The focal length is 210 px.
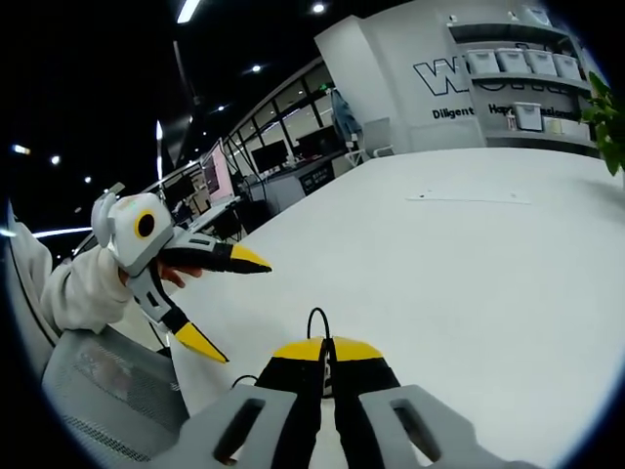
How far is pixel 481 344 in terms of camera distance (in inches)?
5.01

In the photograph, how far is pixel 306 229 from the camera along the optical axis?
518 mm

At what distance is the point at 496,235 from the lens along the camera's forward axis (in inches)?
9.06

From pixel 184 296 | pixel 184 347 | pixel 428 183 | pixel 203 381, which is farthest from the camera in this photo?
pixel 428 183

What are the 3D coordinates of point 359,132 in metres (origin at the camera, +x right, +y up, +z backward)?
(0.462, 1.326, -2.279)

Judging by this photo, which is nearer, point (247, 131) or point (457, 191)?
point (457, 191)

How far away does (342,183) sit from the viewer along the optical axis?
2.679ft

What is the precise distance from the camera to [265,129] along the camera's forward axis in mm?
4348

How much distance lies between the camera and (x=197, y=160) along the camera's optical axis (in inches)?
183.27

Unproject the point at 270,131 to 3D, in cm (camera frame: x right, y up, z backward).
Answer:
(-121.4, 256.3, -430.4)

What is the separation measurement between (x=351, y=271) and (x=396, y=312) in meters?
0.110

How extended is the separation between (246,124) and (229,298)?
554.2 cm

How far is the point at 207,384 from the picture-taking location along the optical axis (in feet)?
0.615

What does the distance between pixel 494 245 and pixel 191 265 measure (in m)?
0.398

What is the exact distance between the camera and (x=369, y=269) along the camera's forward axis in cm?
29.4

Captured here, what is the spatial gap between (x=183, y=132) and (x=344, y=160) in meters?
2.145

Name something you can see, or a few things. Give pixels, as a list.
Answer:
- ring [319,310]
